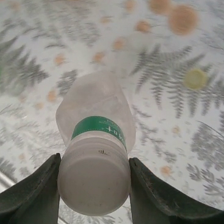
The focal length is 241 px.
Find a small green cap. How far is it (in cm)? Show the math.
Pixel: (196, 77)
Endpoints: (185, 73), (205, 85)
Apparent size = √((205 − 185)² + (85 − 73)²) = 23 px
Real size ≈ 3.3 cm
Depth = focal length × real size ÷ apparent size = 241 × 3.3 ÷ 23 = 34.6 cm
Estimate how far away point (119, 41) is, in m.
0.360
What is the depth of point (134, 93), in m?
0.369
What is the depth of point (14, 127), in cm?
41.1
